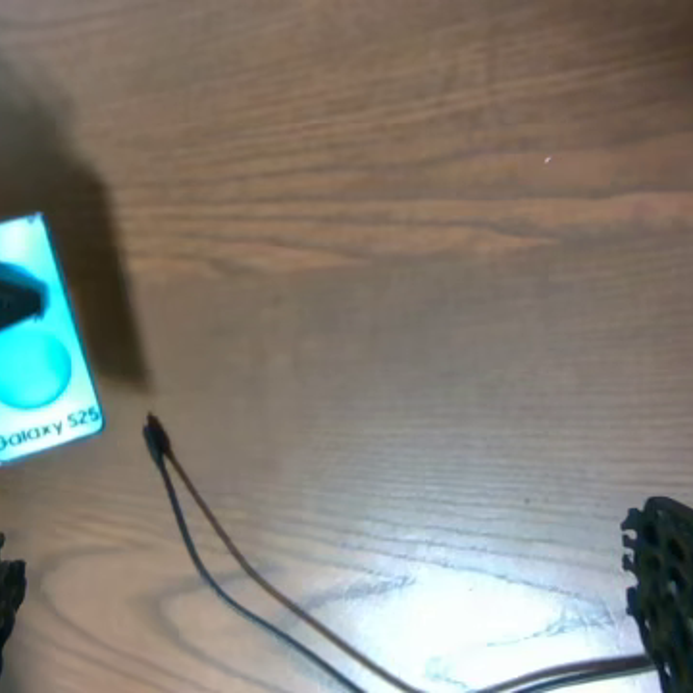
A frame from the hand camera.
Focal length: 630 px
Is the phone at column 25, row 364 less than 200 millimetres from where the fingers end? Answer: No
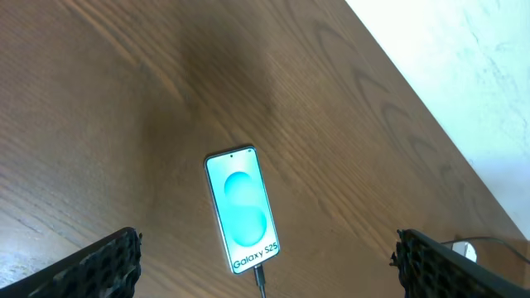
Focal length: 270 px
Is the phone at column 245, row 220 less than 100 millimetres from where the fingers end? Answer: No
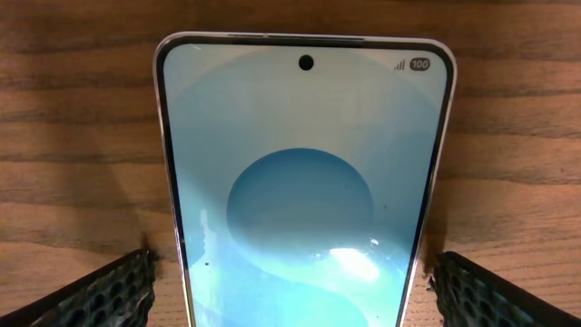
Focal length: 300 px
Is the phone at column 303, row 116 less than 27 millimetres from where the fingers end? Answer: No
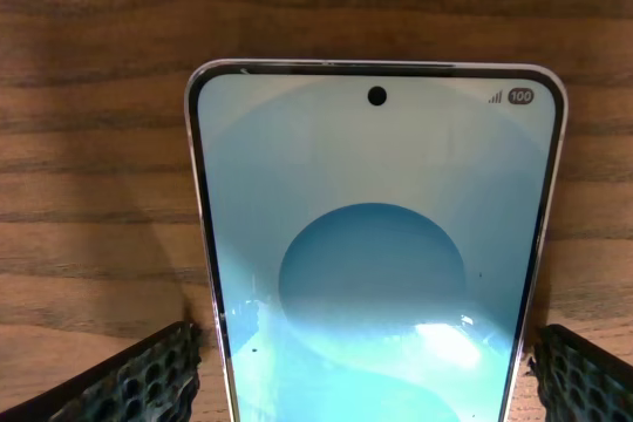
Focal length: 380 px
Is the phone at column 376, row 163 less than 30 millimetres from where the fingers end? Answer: No
